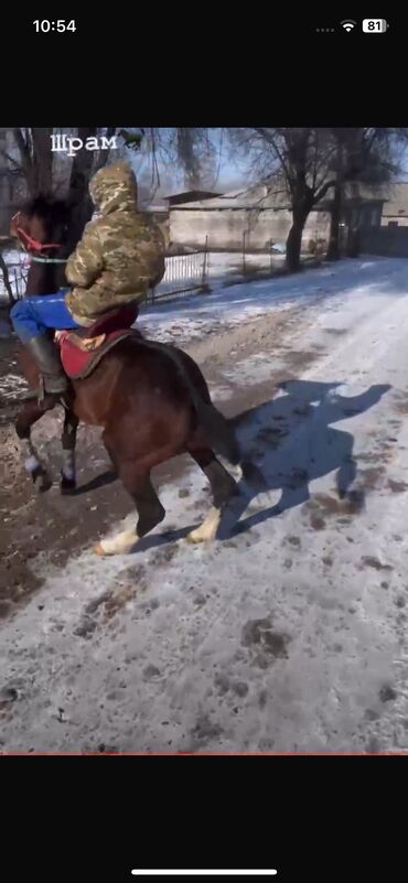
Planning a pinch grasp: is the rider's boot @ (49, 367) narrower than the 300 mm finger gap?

Yes.

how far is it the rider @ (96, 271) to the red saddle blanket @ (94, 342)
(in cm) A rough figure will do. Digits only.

56

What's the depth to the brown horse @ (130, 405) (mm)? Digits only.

3588

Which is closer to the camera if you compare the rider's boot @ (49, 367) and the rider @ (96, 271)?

rider

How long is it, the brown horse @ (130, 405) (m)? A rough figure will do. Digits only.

2.14

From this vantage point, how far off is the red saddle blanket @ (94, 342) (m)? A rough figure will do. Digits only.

3.62

